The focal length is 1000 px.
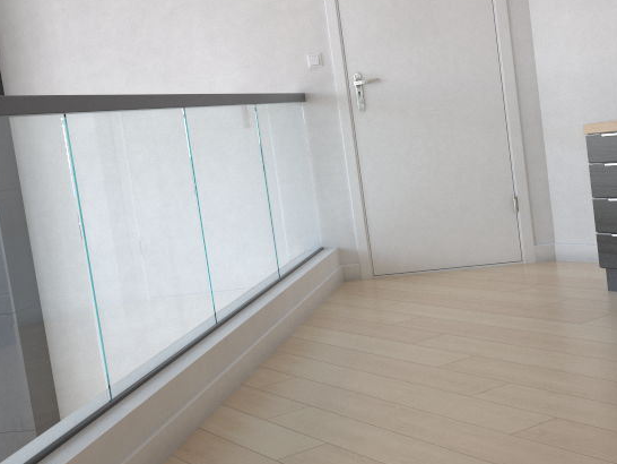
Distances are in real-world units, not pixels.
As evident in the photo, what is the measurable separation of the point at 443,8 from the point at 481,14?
207mm

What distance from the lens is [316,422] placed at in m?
3.14

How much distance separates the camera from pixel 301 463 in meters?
2.78

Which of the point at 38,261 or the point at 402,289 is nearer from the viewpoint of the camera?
the point at 38,261

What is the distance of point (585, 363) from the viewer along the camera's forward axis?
341cm

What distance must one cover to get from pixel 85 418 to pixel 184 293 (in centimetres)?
91

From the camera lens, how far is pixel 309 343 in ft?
14.1

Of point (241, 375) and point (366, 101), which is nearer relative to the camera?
point (241, 375)

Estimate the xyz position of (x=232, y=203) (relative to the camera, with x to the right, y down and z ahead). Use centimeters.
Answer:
(-32, -12, 423)

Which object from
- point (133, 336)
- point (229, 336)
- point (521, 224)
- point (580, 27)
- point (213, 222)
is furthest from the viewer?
point (521, 224)

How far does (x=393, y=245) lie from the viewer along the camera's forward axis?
225 inches

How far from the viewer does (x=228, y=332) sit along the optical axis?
3740 mm

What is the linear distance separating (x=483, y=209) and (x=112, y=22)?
2.42m

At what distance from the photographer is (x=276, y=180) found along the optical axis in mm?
4975

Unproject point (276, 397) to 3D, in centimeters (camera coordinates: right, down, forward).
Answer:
(-11, 58, 349)

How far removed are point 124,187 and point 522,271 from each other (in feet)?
9.19

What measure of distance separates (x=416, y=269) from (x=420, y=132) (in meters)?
0.77

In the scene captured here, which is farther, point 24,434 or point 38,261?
point 38,261

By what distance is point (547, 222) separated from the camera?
5.52m

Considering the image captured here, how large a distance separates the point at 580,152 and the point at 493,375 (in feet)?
7.22

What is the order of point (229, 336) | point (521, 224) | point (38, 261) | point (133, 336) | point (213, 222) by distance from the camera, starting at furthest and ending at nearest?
1. point (521, 224)
2. point (213, 222)
3. point (229, 336)
4. point (133, 336)
5. point (38, 261)

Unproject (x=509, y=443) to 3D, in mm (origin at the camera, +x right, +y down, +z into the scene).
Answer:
(540, 569, 2727)

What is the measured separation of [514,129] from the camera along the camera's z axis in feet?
18.0
